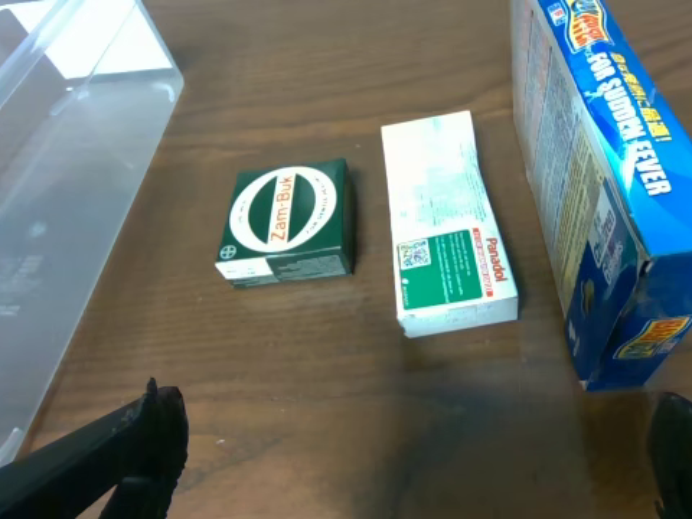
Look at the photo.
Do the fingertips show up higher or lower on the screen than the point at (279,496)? higher
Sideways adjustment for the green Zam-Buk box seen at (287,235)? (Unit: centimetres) 6.3 cm left
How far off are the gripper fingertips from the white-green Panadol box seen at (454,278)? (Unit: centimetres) approx. 11.0 cm
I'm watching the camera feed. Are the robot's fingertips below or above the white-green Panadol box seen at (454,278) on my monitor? below
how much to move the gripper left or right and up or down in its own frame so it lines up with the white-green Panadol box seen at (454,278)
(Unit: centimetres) 1.6 cm right and 2.1 cm down
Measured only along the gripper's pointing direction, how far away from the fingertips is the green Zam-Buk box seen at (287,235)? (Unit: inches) approx. 5.4 in
